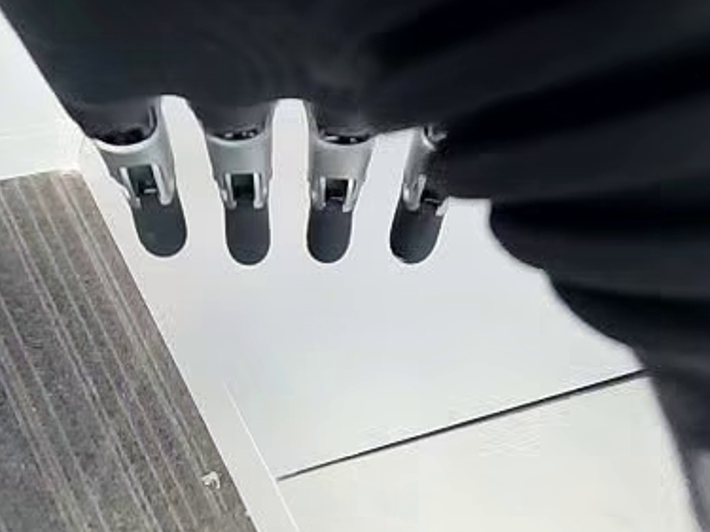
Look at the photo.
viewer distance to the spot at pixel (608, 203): 65 mm
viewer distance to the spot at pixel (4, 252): 547 mm
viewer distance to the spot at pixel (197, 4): 69 mm
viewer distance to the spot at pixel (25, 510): 487 mm
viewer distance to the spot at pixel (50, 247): 569 mm
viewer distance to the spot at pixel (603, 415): 272 mm
